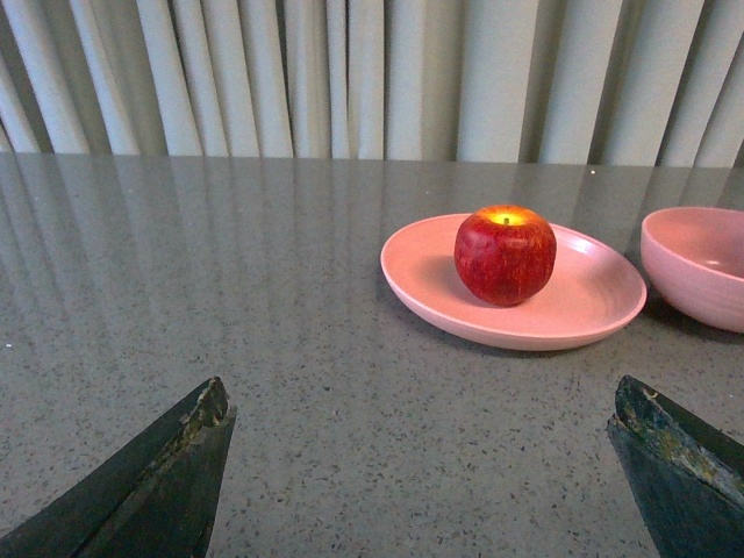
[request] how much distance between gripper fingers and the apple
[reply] 9 inches
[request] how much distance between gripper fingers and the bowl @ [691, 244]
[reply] 15 inches
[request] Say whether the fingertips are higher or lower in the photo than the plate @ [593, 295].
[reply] lower
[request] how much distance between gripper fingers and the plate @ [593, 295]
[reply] 12 inches
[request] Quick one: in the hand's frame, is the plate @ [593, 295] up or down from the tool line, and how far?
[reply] 4 inches down
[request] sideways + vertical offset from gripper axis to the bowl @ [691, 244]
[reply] 10 inches right, 4 inches down
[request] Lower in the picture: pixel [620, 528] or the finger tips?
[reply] pixel [620, 528]
